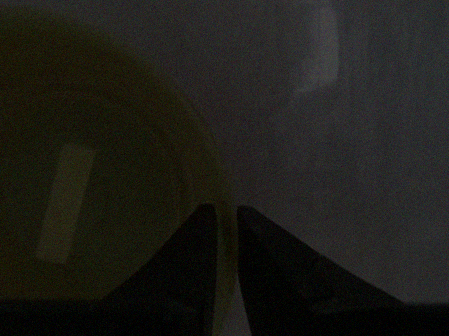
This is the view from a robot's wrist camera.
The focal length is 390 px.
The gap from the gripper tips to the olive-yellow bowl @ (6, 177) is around 8.4 centimetres.
